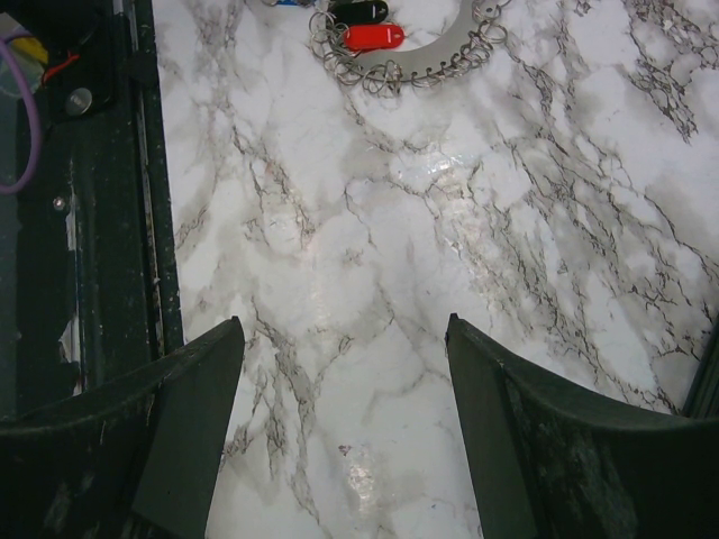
which is deeper the surface at x=163, y=110 or the surface at x=421, y=409
Reply in plain English. Answer: In this photo, of the surface at x=163, y=110 and the surface at x=421, y=409, the more distant one is the surface at x=163, y=110.
Compare the depth of the surface at x=557, y=501 and the surface at x=604, y=304; which is closer to the camera? Reply in plain English. Answer: Depth-wise, of the surface at x=557, y=501 and the surface at x=604, y=304, the nearer is the surface at x=557, y=501.
Estimate how far from the lens the surface at x=319, y=372 is. A rough figure will do. Reply in plain English. Answer: In this image, the depth of the surface at x=319, y=372 is roughly 30 centimetres.
depth of the surface at x=320, y=184
A rough figure will do. Reply in plain English. Answer: From where the picture was taken, the surface at x=320, y=184 is about 34 centimetres away.
